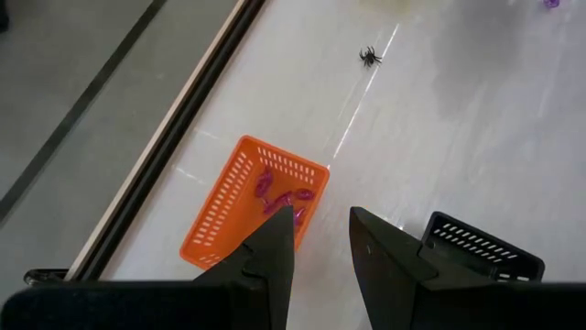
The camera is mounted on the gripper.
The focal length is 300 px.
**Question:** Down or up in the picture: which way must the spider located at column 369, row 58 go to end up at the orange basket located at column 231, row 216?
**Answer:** Down.

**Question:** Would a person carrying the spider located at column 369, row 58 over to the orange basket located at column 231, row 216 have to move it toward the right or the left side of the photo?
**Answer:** Left.

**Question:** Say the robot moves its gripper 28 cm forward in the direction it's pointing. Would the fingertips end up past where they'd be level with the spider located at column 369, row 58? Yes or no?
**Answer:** No.

